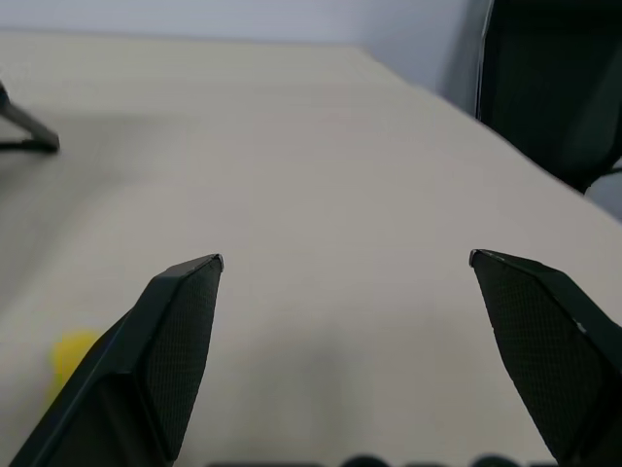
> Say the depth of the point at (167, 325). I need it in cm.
The depth is 6.8 cm.
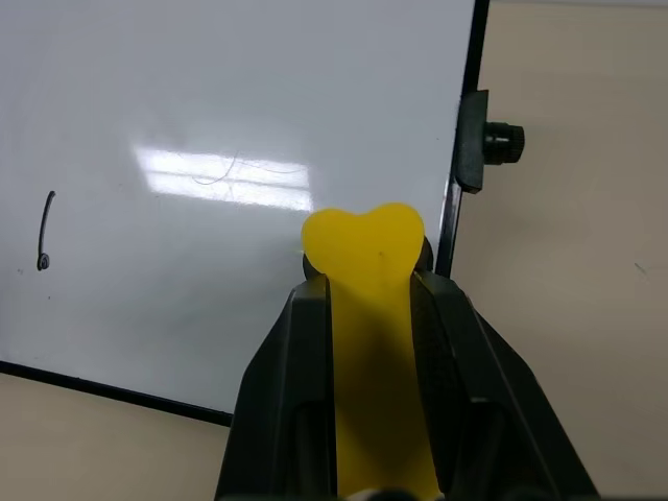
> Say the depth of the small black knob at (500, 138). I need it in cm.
The depth is 11.0 cm.
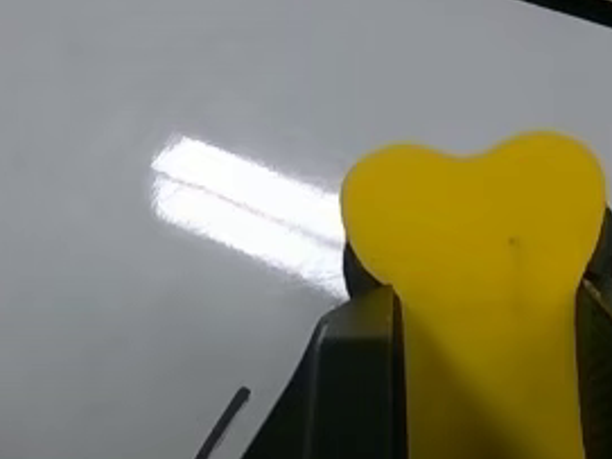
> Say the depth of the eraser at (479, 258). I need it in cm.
The depth is 10.2 cm.
